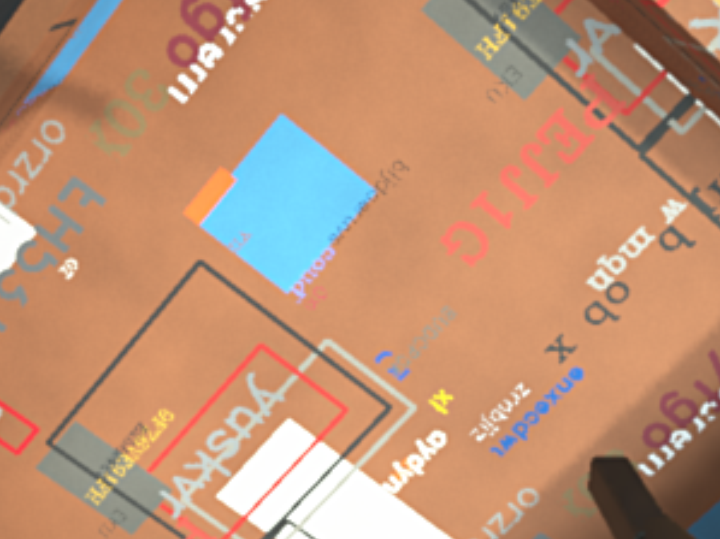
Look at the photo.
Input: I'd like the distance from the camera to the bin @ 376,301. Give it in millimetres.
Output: It's about 264 mm away.
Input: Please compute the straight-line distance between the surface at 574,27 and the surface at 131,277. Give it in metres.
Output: Best guess: 0.138 m.
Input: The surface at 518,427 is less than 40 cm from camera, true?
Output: yep
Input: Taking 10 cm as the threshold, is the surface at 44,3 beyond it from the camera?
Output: yep
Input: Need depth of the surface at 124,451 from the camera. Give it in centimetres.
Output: It's roughly 27.7 cm from the lens.
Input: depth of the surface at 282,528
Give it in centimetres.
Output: Roughly 28.8 cm.
